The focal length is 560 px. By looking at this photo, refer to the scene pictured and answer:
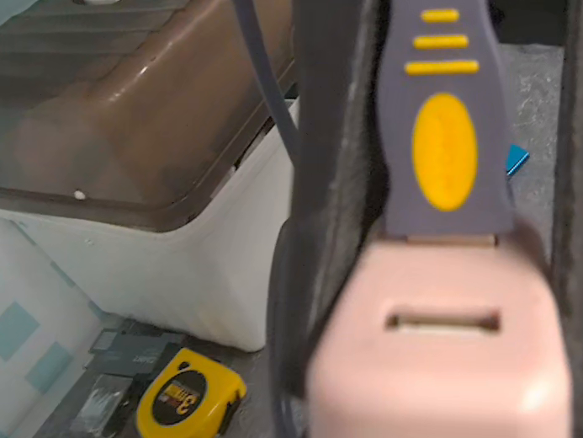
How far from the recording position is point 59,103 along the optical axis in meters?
0.327

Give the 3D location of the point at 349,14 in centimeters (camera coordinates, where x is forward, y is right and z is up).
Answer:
(7.1, 0.7, 2.5)

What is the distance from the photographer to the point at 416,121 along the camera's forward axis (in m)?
0.068

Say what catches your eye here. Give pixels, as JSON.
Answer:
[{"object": "pink charger", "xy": [437, 435]}]

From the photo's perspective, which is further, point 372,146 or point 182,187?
point 182,187

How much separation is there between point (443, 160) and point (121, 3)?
359 millimetres

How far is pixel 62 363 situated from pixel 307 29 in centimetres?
51.9

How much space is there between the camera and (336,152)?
71 millimetres

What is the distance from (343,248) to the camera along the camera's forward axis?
0.073 m

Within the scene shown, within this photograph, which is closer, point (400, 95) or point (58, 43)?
point (400, 95)

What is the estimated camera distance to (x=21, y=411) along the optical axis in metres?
0.530

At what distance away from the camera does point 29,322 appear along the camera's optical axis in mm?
519

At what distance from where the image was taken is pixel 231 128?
372mm

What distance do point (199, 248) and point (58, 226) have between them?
0.312 feet

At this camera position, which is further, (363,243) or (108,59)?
(108,59)

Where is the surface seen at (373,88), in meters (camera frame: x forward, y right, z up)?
(0.072, 0.011, 0.016)

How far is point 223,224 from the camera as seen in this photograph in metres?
0.373

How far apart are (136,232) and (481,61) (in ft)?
1.053
